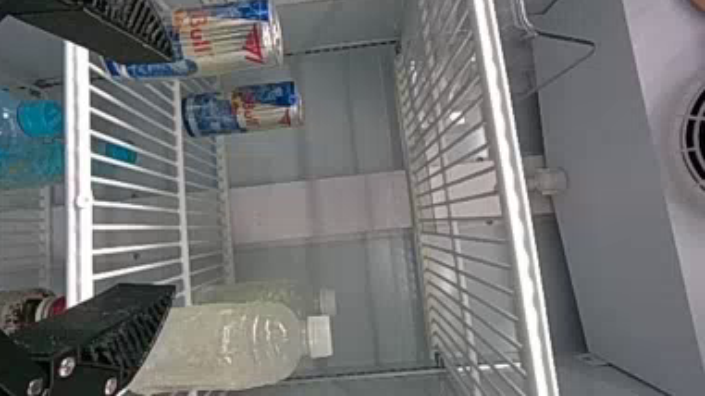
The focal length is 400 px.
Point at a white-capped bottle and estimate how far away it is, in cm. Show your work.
Pixel: (308, 300)
Edge pixels: (205, 286), (336, 305)
Size in pixels = sqrt((336 - 205)^2 + (305 - 286)^2) = 132 px
Physical size: about 14.7 cm
Distance = focal length * physical size / size in pixels = 400 * 14.7 / 132 = 44.5 cm
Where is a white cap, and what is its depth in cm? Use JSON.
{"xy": [319, 322], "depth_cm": 31.1}
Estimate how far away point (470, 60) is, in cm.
28.8
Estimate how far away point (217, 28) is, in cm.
29.4
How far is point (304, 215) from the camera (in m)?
0.592
